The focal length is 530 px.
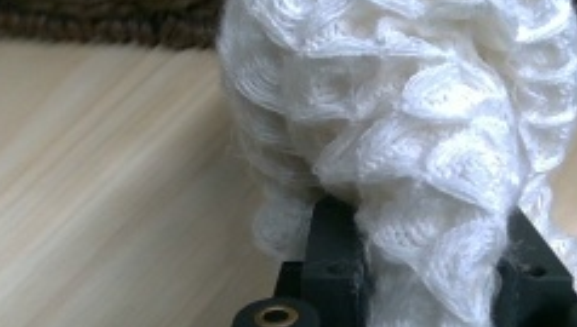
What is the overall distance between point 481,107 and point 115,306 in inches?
3.94

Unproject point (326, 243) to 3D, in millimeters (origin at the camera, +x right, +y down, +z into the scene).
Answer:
(6, 12, 80)

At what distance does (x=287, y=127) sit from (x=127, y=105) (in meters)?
0.08

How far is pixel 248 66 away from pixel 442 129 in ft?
0.10

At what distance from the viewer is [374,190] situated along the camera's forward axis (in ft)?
0.24

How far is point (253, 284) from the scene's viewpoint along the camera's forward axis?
0.445 feet

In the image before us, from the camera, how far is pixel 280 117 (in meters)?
0.09

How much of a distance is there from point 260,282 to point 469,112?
81 millimetres

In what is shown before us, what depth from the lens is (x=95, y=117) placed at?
0.506 ft

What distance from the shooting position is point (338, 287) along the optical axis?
0.236ft

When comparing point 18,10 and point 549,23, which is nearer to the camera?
point 549,23

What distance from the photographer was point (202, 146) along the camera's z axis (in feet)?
0.50

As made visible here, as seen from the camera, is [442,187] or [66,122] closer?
[442,187]

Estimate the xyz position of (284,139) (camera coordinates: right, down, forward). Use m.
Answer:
(0.000, -0.004, 0.088)

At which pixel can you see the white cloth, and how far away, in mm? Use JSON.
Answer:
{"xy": [398, 115], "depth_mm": 74}

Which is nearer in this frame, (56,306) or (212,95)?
(56,306)

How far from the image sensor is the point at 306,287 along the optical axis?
7.3 cm

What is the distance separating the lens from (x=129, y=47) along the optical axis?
16.5cm
